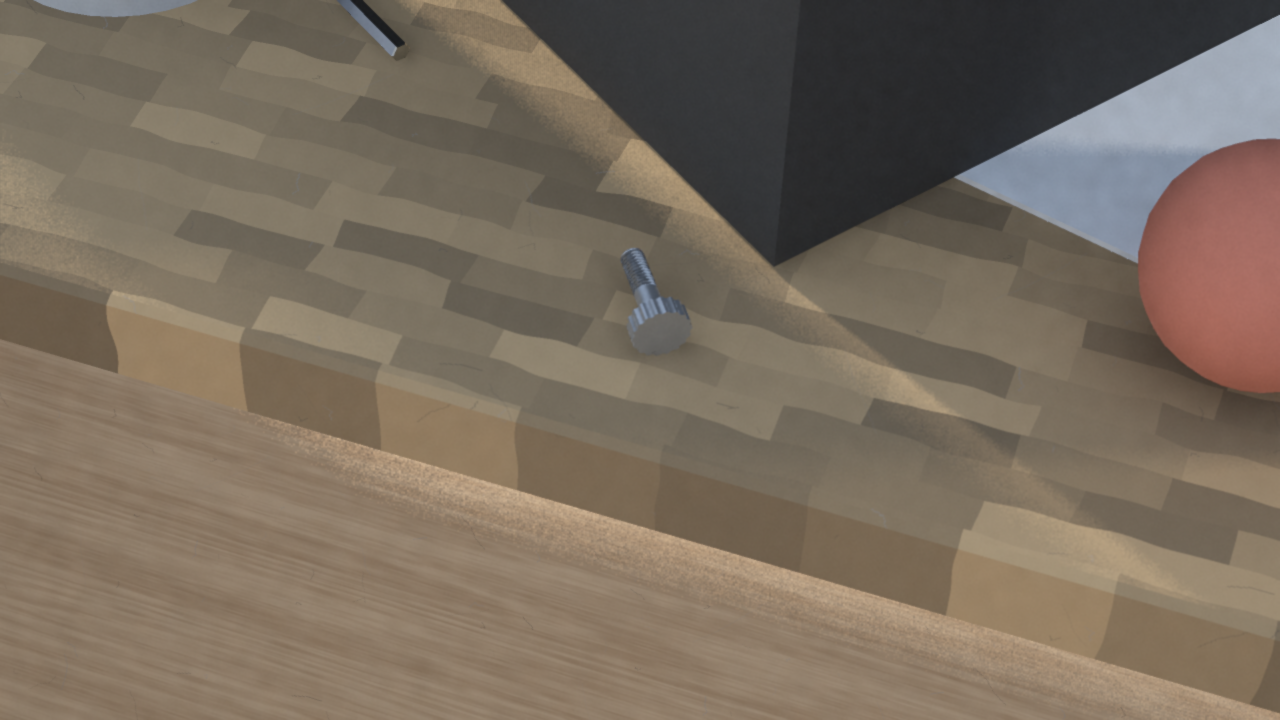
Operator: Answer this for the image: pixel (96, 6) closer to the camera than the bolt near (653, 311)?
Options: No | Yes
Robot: No
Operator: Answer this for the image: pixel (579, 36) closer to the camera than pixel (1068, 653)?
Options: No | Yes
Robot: Yes
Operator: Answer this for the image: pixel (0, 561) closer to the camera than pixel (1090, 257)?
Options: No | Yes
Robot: No
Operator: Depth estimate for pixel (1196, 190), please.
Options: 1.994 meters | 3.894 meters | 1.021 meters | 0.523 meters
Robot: 0.523 meters
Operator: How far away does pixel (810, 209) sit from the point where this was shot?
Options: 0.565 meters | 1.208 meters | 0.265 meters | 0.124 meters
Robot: 0.565 meters
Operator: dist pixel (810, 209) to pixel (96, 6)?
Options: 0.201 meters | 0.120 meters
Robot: 0.201 meters
